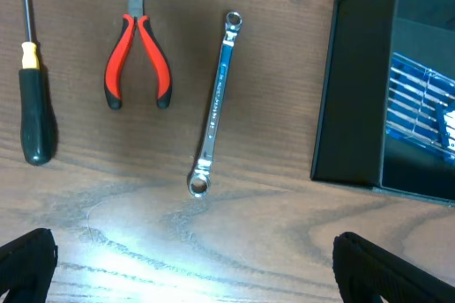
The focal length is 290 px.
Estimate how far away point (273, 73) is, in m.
0.266
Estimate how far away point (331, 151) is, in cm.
24.2
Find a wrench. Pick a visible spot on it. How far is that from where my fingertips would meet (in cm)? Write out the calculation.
Where the fingertips would meet: pixel (193, 246), depth ≈ 9.5 cm
Wrench: pixel (198, 179), depth ≈ 24.7 cm
Forward = object depth - fingertip depth = 24.7 - 9.5 = 15.2 cm
Right of the fingertips ≈ 0.3 cm
Down from the fingertips ≈ -0.4 cm
Distance = √(forward² + right² + down²) = √(15.2² + 0.3² + (-0.4)²) = 15.2 cm
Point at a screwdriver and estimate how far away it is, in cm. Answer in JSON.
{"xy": [38, 121], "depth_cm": 21.8}
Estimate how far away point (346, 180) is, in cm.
21.5
